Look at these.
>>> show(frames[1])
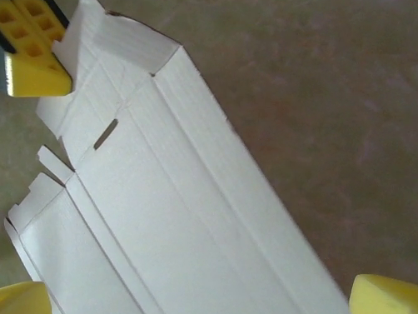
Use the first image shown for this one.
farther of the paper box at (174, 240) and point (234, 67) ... point (234, 67)
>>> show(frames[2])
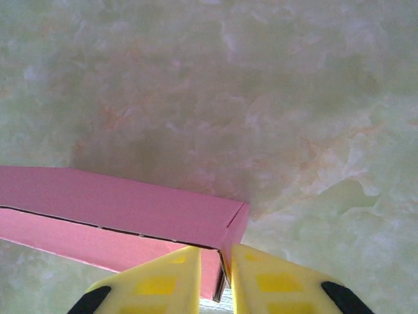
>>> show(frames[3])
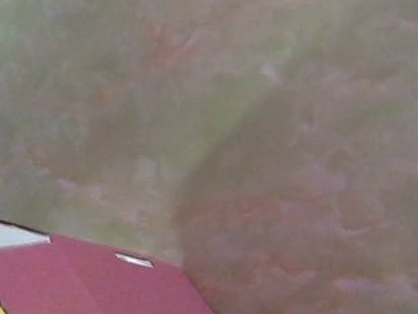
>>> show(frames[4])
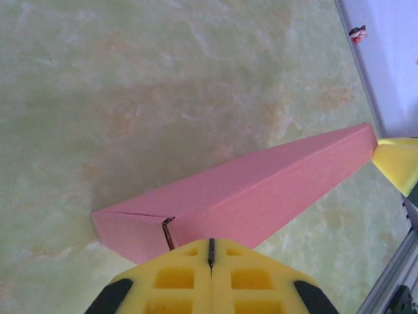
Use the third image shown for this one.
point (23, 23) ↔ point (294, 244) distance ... 23 cm
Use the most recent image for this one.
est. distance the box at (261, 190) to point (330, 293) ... 31 cm
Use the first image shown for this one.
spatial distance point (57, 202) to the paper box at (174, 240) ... 14 cm
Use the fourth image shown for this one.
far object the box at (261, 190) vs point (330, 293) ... point (330, 293)
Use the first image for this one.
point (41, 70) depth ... 19 cm
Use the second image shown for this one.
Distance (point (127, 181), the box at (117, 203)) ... 10 cm
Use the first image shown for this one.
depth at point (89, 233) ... 25 cm
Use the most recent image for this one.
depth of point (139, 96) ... 24 cm
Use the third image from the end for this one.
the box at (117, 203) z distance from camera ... 16 cm
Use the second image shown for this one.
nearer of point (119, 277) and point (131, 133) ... point (119, 277)
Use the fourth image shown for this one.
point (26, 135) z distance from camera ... 18 cm
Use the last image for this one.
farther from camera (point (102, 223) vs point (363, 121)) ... point (363, 121)
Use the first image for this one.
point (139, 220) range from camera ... 21 cm
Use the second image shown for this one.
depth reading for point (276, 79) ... 24 cm
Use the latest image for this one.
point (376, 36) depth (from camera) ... 58 cm
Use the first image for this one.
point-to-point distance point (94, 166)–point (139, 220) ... 5 cm
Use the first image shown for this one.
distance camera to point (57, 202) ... 27 cm
